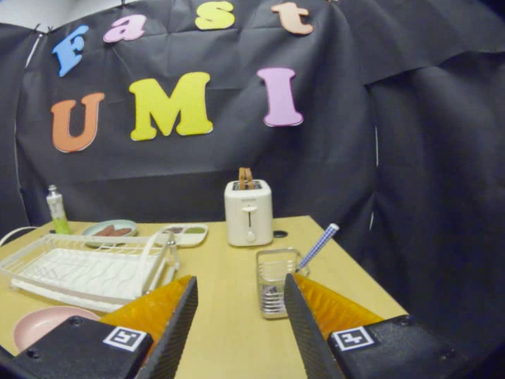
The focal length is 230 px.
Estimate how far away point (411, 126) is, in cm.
63.0
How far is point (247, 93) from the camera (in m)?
0.863
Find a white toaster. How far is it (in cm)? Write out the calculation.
Pixel: (247, 202)
Opposite edges: (225, 214), (272, 211)
Size in pixels = sqrt((272 - 225)^2 + (214 - 211)^2) = 47 px
Real size: about 12.1 cm
Depth = focal length * real size / size in pixels = 230 * 12.1 / 47 = 59.2 cm
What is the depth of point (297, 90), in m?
0.865
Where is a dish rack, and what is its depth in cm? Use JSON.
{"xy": [92, 272], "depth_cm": 40.8}
